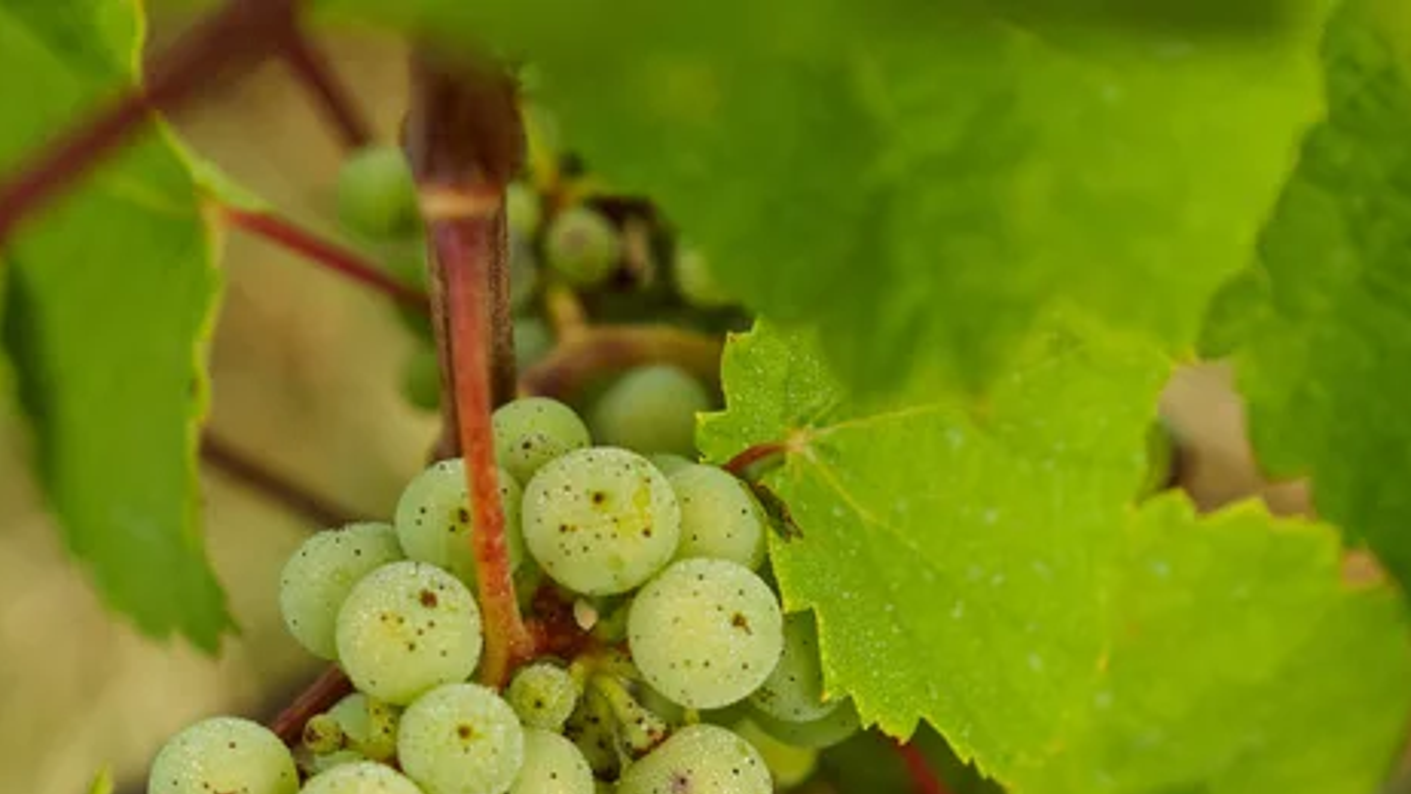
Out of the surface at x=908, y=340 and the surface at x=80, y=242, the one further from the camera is the surface at x=80, y=242.
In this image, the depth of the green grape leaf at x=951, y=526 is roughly 227 mm.
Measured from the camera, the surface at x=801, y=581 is 225 mm away.
